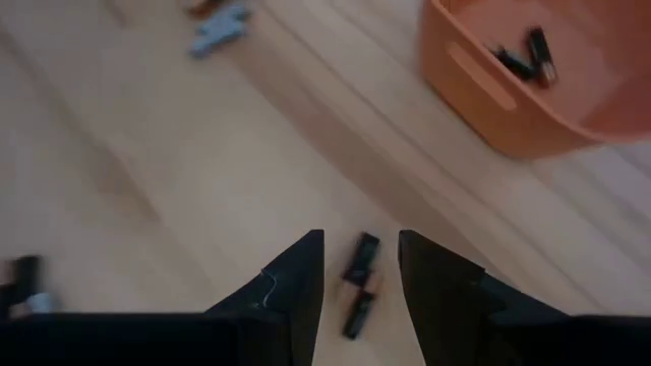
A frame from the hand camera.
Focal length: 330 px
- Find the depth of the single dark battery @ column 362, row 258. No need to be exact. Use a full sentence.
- The estimated depth of the single dark battery @ column 362, row 258 from the camera is 8 inches.
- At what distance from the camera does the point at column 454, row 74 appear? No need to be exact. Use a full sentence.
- Along the camera's viewing axis, the point at column 454, row 74 is 8 inches out.
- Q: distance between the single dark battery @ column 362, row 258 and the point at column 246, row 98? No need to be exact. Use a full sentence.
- Going straight from the single dark battery @ column 362, row 258 to the point at column 246, row 98 covers 6 inches.
